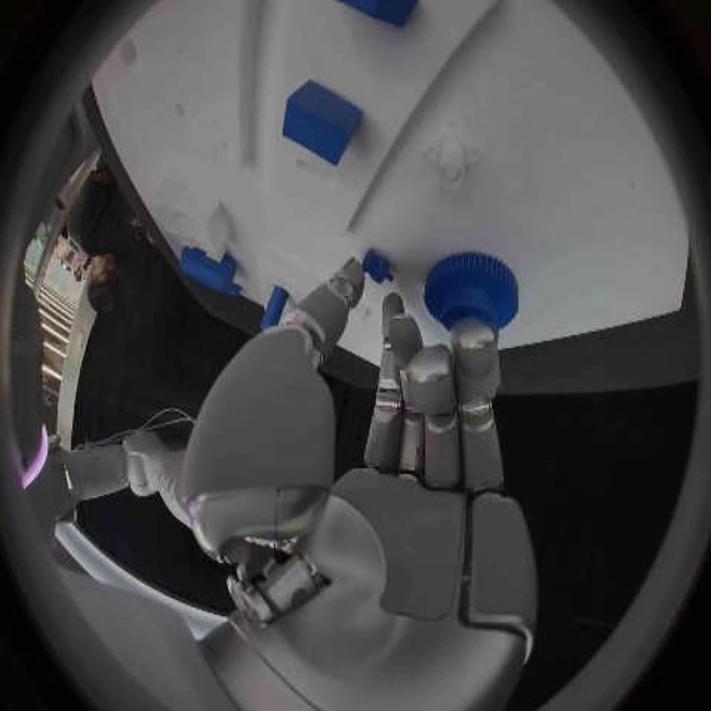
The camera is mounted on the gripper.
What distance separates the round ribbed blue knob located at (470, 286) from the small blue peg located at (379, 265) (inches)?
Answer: 2.1 inches.
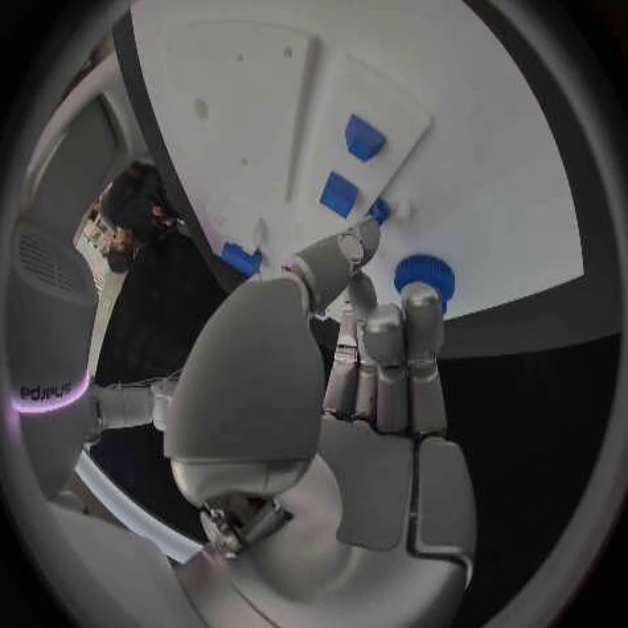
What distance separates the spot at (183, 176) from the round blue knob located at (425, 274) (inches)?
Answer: 11.5 inches.
